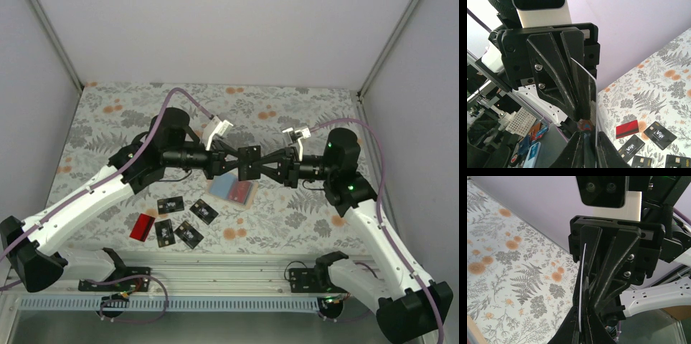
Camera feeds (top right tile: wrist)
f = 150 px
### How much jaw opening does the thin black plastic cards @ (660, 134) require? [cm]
Approximately 5.3 cm.

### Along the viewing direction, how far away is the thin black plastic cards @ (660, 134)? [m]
About 0.431 m.

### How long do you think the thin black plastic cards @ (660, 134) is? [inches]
Probably 3.1 in.

